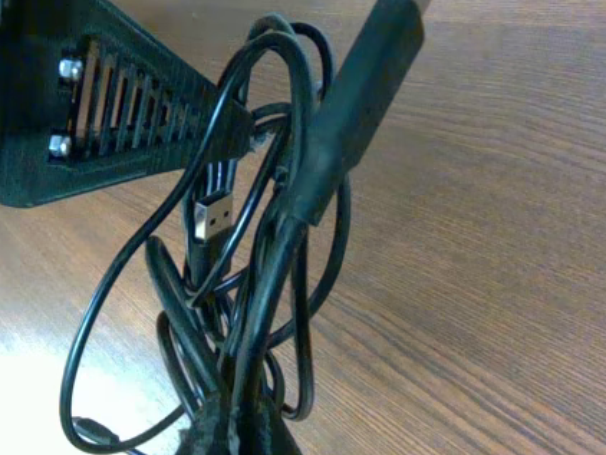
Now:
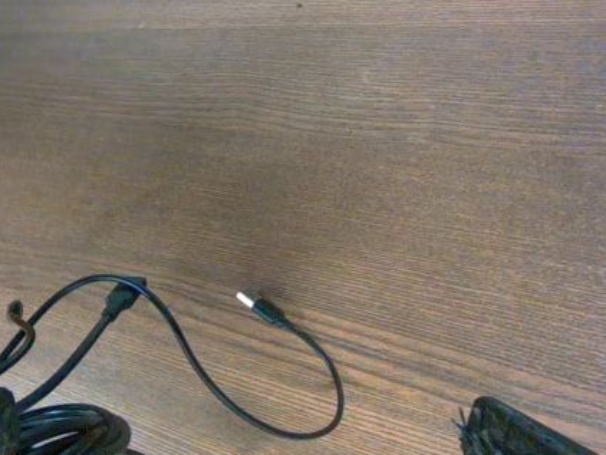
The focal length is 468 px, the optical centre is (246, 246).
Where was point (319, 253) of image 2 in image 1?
[582, 340]
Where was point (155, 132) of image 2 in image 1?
[391, 139]
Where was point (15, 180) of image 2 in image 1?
hidden
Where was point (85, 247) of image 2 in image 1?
hidden
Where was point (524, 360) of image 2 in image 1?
out of view
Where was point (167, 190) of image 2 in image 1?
[391, 208]
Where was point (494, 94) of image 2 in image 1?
out of view
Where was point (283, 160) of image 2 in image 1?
[554, 204]
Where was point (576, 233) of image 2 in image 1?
out of view
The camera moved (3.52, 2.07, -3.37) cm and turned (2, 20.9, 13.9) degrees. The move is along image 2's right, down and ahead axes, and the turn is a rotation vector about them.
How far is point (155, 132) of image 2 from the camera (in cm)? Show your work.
Match in image 1: (391, 139)
Lens distortion: small
Corrected for the turn = (391, 139) rotated by (-2, -20.9, -13.9) degrees = (191, 149)
Shift in x = 191 - 155 = 36 px
Pixels from centre = 191 - 246 = -55 px
Depth = (focal length * move right - pixels from centre * move ahead) / shift = (468 * 3.52 - (-55) * (-3.37)) / 36 = (1647.36 - 185.35) / 36 = 1462.01 / 36 = 40.6 cm
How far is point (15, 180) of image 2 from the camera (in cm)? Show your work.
Match in image 1: hidden, so can't triangulate
Depth: about 43.5 cm
